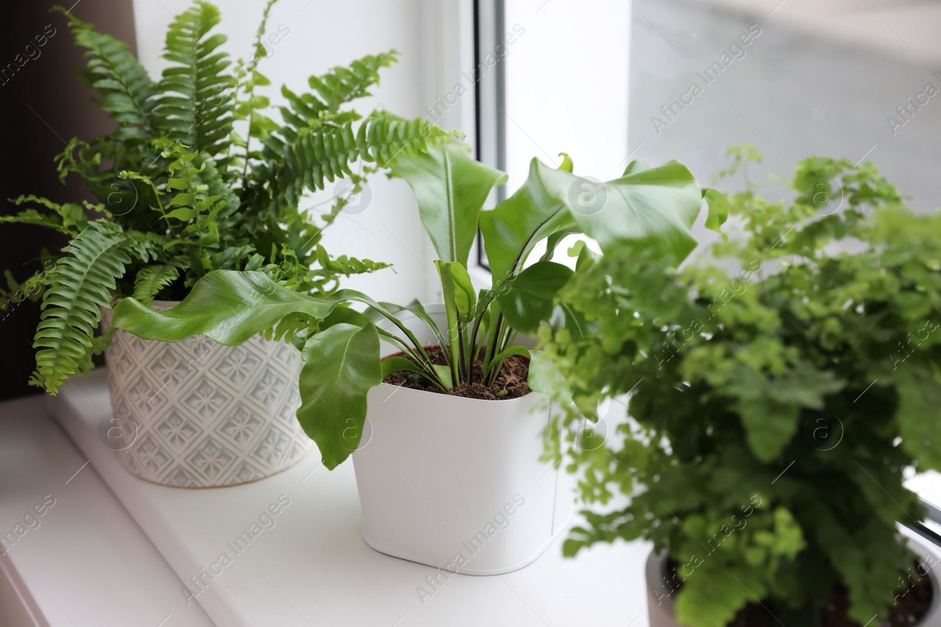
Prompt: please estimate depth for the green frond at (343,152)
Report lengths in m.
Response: 0.73 metres

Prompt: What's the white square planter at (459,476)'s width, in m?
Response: 0.14 metres

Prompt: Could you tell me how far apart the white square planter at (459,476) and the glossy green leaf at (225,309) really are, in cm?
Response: 19 centimetres

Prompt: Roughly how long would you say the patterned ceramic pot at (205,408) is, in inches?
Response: 6 inches

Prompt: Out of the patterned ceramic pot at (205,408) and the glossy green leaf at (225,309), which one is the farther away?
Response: the patterned ceramic pot

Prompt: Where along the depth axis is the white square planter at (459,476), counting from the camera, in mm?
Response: 654 millimetres

